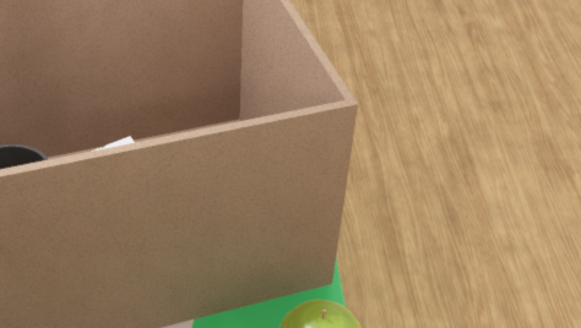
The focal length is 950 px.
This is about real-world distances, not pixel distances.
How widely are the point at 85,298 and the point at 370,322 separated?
1122mm

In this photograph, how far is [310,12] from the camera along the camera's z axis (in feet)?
8.567

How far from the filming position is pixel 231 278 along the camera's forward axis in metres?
0.836

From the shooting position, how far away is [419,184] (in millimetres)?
2135

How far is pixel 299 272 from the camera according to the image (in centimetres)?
86.6

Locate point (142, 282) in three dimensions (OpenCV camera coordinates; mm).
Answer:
(-125, 100, 796)

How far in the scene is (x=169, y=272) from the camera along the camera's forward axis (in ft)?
2.624

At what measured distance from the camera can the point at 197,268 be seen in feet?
2.658

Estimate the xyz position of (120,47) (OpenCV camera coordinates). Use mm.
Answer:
(-168, -116, 940)

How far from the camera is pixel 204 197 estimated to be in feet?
2.476

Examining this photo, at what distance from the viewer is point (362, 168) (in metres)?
2.163

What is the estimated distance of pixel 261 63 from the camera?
941mm

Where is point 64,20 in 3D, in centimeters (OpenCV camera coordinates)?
(-21.4, -13.6, 89.6)

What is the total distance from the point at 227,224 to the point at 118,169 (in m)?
0.123
